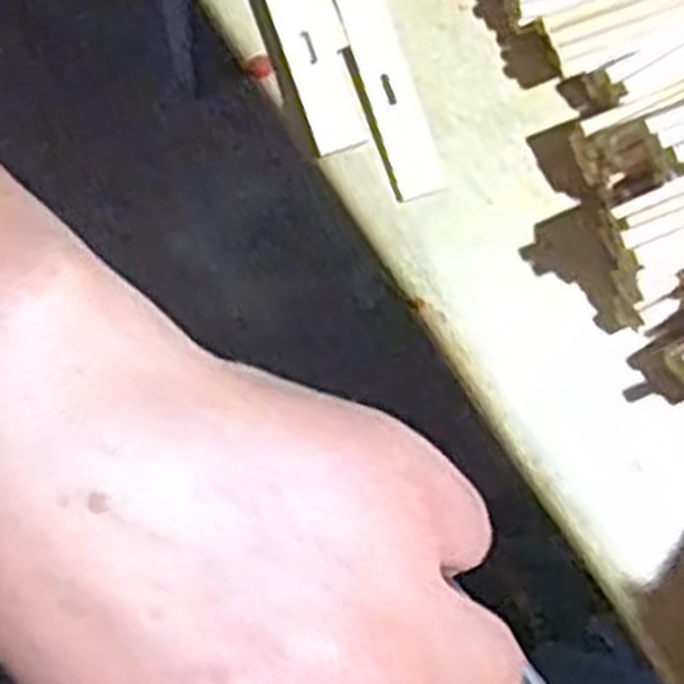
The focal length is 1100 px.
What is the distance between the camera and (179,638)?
194mm

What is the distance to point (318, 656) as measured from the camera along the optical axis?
19.7cm

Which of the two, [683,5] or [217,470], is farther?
[683,5]

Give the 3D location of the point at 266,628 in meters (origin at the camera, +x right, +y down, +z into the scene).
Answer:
(-0.014, 0.050, 0.196)

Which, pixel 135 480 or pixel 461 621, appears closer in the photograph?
pixel 135 480

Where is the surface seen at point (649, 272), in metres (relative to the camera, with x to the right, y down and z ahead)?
(0.090, -0.021, 0.328)

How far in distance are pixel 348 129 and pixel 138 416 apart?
0.544ft

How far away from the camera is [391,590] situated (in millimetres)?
208

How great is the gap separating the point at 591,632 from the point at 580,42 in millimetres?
244

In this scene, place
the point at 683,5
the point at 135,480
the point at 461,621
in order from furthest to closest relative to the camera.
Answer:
1. the point at 683,5
2. the point at 461,621
3. the point at 135,480

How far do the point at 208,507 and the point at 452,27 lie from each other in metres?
0.210

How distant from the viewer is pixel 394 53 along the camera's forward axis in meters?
0.345

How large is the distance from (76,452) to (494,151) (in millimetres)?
200

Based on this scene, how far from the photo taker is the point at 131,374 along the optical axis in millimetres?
201

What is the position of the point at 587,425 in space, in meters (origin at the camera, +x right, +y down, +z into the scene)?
(0.074, 0.025, 0.343)

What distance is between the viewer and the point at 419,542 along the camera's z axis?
0.214 m

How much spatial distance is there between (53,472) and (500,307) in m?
0.186

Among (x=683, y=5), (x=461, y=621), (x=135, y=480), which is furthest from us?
(x=683, y=5)

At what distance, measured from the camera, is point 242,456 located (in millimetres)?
205

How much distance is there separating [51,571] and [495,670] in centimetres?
9.7

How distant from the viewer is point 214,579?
196 millimetres

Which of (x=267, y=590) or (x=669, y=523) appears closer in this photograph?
(x=267, y=590)

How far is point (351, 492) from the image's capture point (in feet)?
0.688
